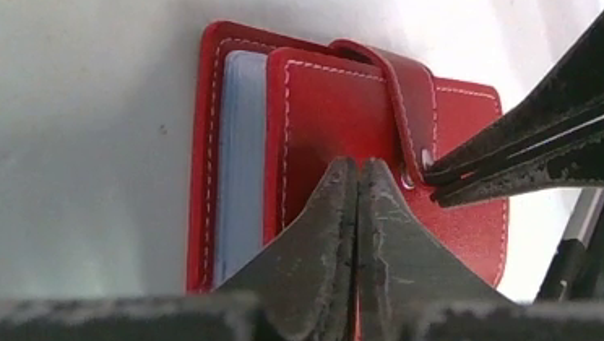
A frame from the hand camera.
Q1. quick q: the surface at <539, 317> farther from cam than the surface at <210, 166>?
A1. No

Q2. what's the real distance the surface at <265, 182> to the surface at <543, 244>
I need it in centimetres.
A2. 21.2 centimeters

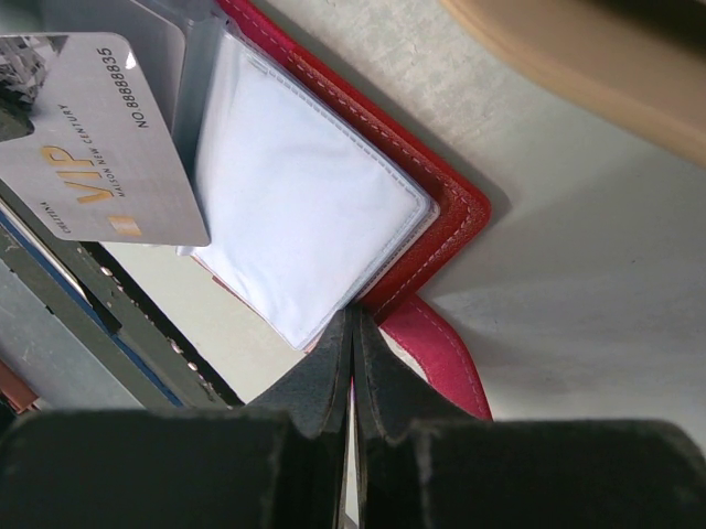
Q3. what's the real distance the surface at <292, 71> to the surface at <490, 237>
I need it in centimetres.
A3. 6.0 centimeters

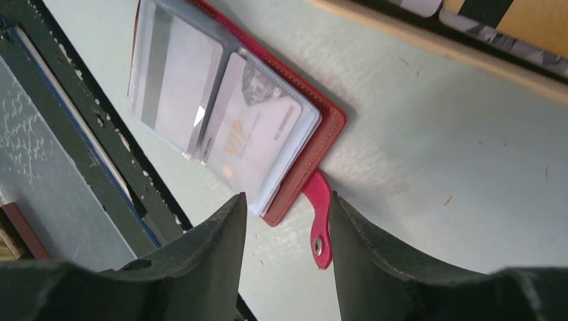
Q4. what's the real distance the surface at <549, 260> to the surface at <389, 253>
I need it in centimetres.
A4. 11.1 centimeters

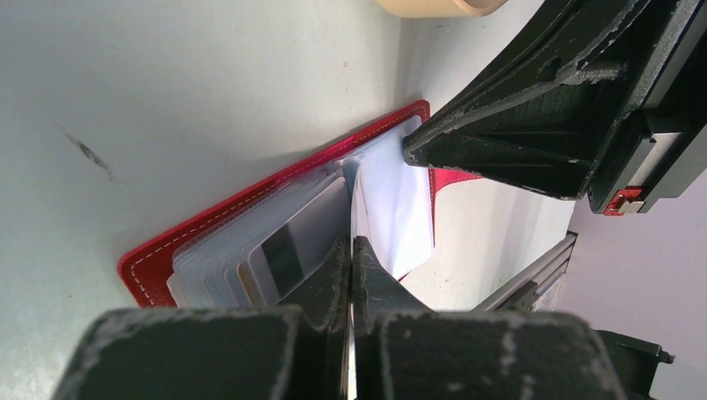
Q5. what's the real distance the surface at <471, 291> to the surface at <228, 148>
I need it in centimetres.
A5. 27.8 centimeters

